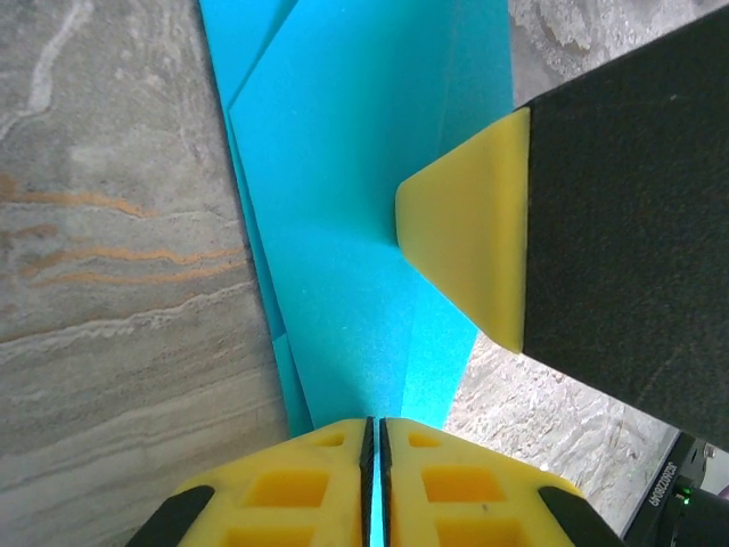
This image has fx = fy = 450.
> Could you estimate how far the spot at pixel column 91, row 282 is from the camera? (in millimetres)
66
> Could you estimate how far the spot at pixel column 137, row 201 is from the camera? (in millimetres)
69
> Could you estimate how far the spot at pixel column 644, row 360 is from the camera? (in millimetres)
53
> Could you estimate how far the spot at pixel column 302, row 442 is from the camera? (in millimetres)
77
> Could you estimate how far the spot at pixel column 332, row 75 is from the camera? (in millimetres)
89
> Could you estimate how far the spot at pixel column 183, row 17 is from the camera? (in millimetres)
70
